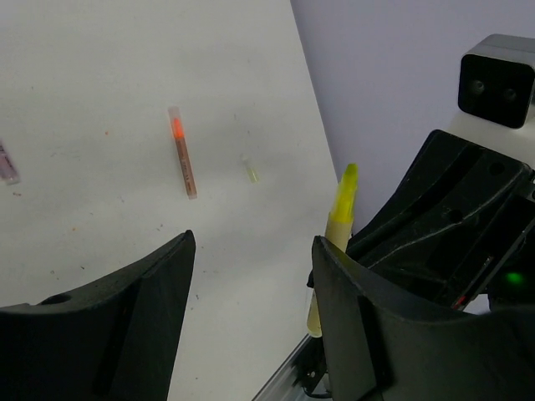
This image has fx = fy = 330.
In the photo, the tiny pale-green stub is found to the left of the gripper.
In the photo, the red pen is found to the left of the gripper.
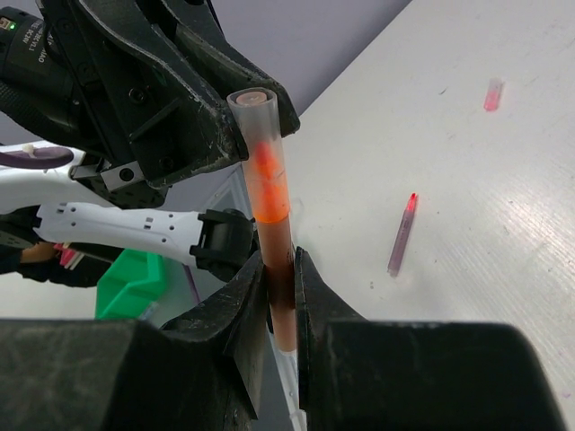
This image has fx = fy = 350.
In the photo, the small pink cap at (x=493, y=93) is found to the right of the gripper.
